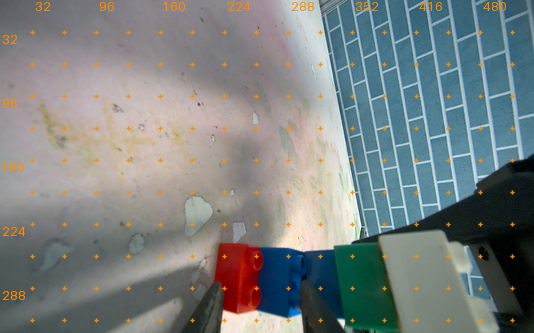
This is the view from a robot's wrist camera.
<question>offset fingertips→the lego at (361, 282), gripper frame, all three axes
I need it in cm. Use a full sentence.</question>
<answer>For the jaws to reach the lego at (361, 282), they need to travel 4.1 centimeters right, 1.7 centimeters up and 1.2 centimeters back.</answer>
